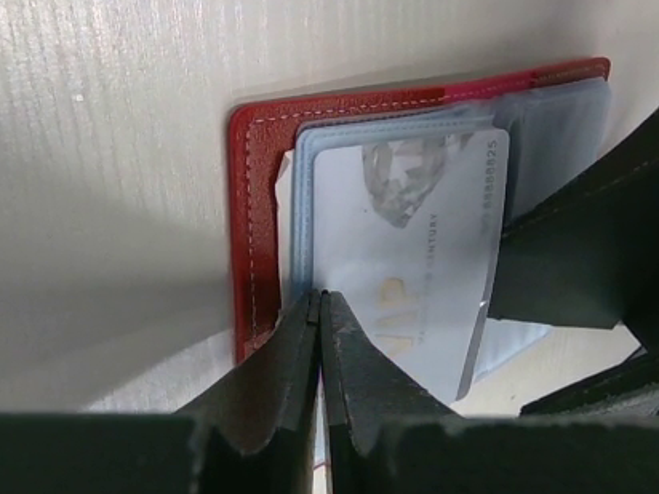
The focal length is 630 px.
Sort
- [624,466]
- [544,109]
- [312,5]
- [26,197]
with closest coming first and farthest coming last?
[624,466], [26,197], [312,5], [544,109]

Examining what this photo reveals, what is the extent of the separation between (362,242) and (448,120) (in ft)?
0.122

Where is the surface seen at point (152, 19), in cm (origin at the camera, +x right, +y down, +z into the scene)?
(-3.1, -4.0, 10.8)

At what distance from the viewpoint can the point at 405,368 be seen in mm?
173

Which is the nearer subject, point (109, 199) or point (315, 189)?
point (109, 199)

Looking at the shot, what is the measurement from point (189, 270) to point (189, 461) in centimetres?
9.9

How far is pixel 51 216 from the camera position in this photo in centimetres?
10.6

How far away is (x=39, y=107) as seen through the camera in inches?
3.92

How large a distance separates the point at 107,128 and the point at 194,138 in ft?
0.058

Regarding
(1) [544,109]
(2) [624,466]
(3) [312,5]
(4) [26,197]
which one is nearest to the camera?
(2) [624,466]

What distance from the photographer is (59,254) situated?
0.109 m

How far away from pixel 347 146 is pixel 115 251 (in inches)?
2.13

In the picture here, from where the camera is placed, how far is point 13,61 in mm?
95

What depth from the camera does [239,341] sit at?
0.143 metres

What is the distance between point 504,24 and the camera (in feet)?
0.588

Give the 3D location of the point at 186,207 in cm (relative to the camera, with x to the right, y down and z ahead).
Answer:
(-2.8, -0.8, 12.4)

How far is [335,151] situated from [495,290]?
0.247 feet

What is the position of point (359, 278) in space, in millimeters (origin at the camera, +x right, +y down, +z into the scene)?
(7, 8, 151)

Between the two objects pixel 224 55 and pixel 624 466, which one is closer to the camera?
pixel 624 466

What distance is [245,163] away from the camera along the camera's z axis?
0.422ft

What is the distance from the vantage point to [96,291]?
116mm

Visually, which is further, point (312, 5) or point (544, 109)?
point (544, 109)

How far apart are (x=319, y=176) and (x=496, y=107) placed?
62mm
